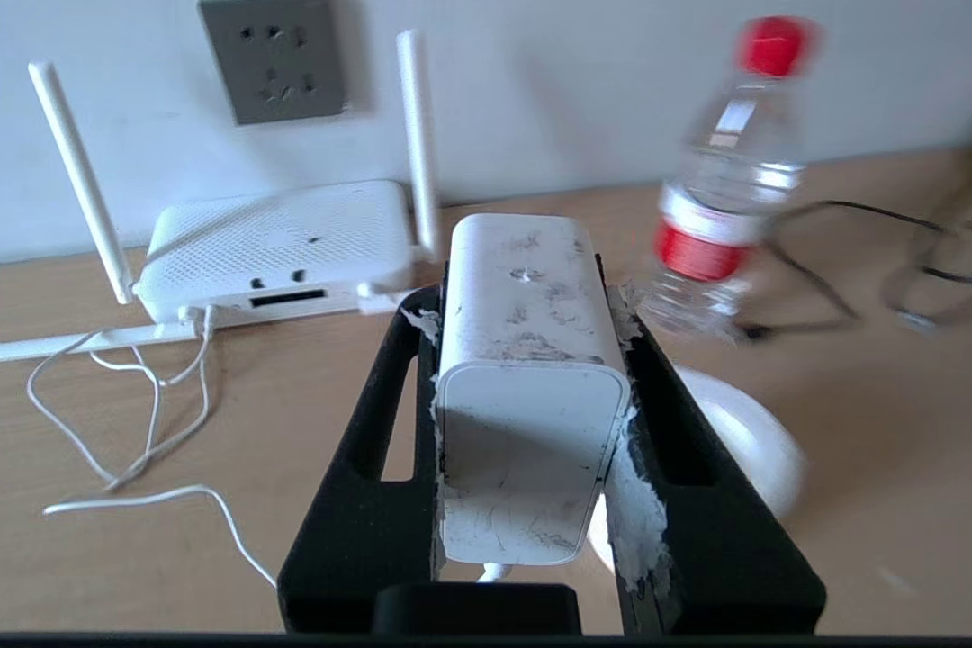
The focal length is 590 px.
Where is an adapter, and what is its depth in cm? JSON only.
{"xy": [528, 360], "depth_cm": 8.5}
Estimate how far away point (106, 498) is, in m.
0.39
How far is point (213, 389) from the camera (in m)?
0.44
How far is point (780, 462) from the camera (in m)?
0.26
